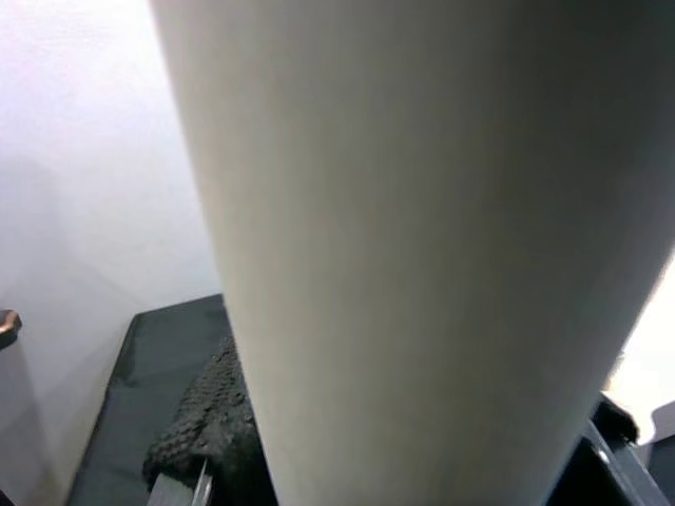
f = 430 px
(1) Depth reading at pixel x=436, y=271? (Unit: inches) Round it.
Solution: Around 2in.
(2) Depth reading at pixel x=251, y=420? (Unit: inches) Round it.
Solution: Around 3in.
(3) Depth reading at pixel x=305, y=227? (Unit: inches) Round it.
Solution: Around 2in.
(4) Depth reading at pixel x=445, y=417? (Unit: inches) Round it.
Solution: Around 2in.
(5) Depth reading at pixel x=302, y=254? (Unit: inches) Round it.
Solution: Around 2in.
